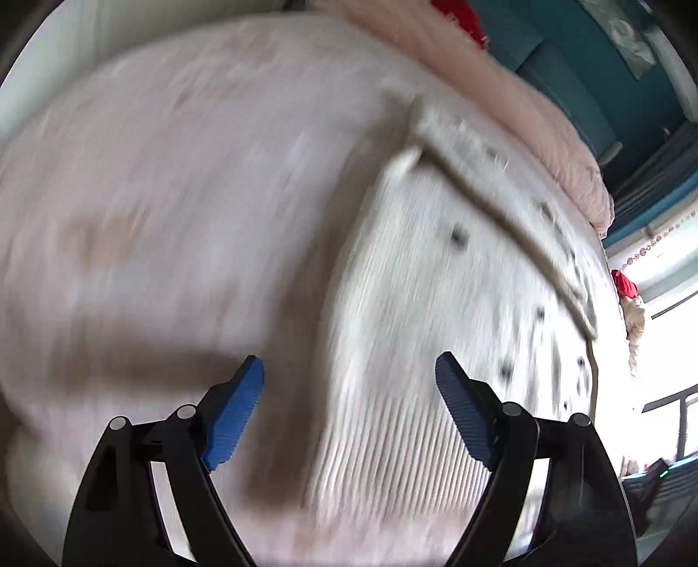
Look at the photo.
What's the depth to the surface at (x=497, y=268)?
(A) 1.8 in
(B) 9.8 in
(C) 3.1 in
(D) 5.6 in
B
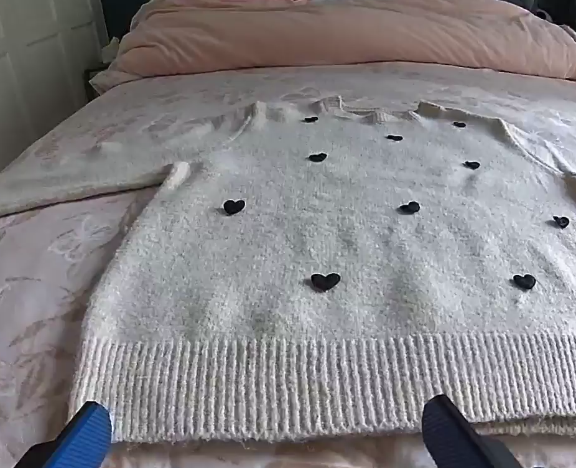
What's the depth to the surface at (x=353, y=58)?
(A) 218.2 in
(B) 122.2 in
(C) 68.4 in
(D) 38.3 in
D
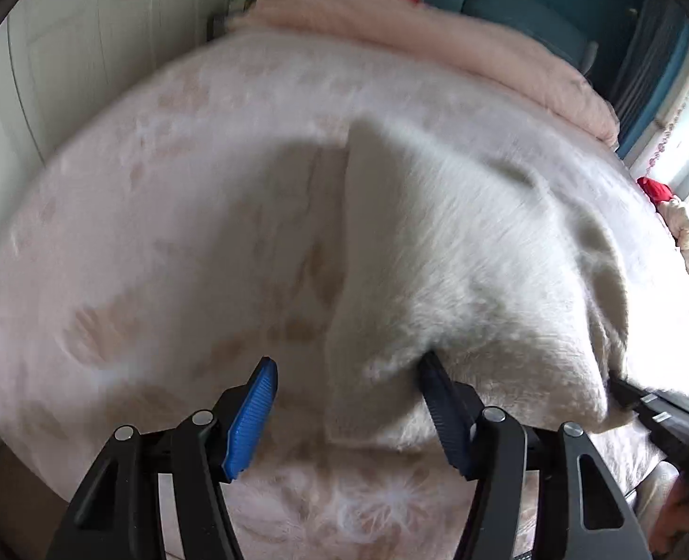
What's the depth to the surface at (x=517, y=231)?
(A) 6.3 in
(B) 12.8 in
A
